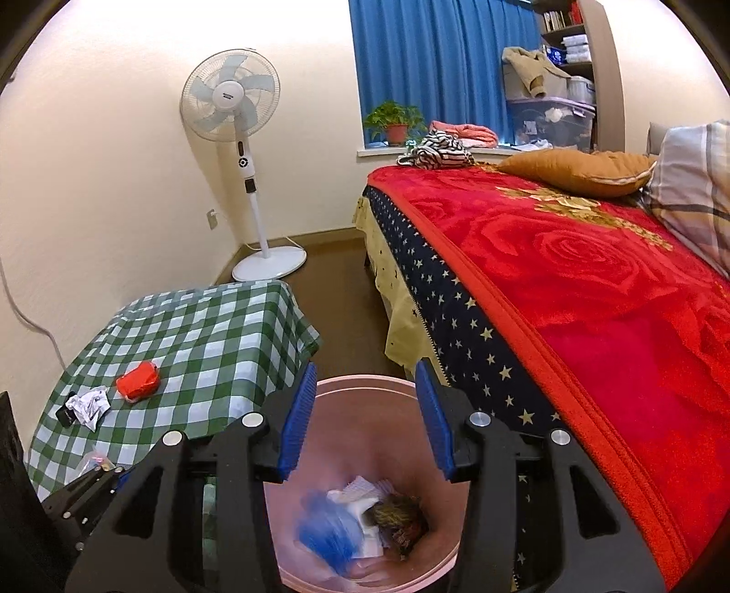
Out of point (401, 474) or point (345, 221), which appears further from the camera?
point (345, 221)

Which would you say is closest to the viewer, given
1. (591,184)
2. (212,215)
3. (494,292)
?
(494,292)

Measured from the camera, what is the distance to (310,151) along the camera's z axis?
1.28 meters

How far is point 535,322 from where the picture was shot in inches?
7.04

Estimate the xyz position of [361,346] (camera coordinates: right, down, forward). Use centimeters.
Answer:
(-1.2, 14.9, 89.0)

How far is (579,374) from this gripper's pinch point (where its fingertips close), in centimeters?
13.3

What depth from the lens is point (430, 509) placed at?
31.7cm

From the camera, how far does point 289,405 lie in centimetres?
8.7

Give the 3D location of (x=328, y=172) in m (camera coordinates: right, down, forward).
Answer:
(-0.190, -0.670, 1.365)

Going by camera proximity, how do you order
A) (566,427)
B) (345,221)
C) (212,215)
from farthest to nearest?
(345,221)
(212,215)
(566,427)

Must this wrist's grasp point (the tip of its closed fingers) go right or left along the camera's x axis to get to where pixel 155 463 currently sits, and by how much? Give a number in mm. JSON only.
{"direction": "left", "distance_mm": 59}

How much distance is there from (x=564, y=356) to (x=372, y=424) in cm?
25.9

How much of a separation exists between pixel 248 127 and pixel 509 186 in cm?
105.6

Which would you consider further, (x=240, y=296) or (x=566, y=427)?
(x=240, y=296)

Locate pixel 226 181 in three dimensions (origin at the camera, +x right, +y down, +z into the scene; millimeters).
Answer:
(-751, -639, 1289)

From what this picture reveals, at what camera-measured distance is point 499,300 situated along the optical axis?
8.40 inches

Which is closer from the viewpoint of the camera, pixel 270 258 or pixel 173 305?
pixel 173 305

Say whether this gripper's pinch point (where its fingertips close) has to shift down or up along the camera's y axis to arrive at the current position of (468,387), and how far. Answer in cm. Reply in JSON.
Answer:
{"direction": "down", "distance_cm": 4.5}

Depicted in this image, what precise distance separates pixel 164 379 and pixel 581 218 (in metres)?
0.71

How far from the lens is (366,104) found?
1.65 m

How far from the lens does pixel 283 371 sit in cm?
40.9

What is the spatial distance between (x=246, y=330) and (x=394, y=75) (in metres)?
2.09

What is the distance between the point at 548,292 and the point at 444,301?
0.11 meters

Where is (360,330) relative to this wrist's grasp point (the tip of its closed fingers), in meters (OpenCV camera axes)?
(-0.015, 0.067, 0.828)

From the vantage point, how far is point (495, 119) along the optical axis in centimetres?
174.9

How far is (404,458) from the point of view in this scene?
13.57 inches

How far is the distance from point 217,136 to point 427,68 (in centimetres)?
162.2
